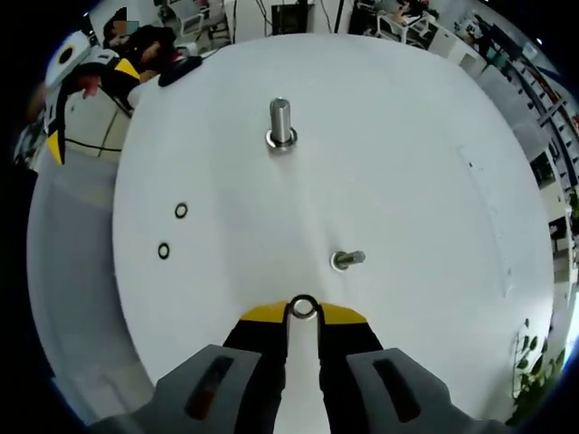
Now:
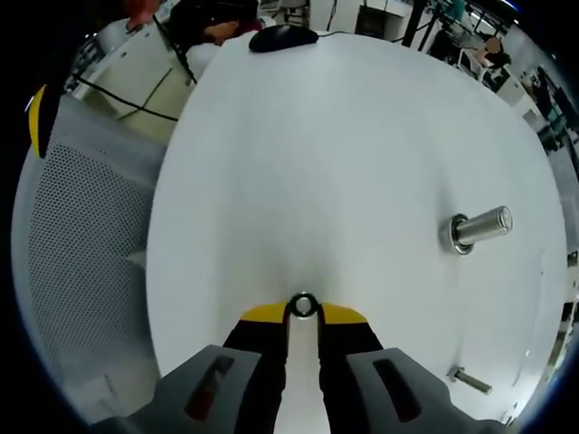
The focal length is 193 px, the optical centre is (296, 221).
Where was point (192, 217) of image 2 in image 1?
[133, 189]
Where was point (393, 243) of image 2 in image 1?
[230, 161]
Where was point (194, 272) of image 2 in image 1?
[135, 216]
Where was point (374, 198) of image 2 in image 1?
[217, 143]
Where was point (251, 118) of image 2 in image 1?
[158, 130]
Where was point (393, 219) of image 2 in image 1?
[230, 149]
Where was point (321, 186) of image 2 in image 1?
[189, 149]
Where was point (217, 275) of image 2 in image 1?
[145, 211]
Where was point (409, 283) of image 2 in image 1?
[245, 180]
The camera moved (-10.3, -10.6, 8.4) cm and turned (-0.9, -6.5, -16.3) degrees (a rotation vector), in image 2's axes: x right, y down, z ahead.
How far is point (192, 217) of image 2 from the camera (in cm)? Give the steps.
In image 1: (133, 189)
Lens distortion: too large to triangulate
Depth ≈ 13.9 cm
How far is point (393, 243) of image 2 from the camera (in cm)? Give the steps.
In image 1: (230, 161)
Lens distortion: too large to triangulate
Depth ≈ 13.1 cm
